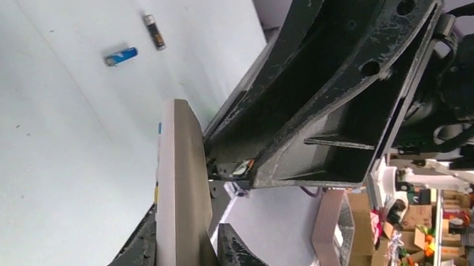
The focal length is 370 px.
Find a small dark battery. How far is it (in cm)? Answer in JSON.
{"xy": [153, 32], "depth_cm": 44.2}
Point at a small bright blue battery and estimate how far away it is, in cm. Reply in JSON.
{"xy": [121, 57], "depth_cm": 39.6}
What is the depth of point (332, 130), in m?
0.196
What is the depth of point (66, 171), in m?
0.351
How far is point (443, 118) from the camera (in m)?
0.283
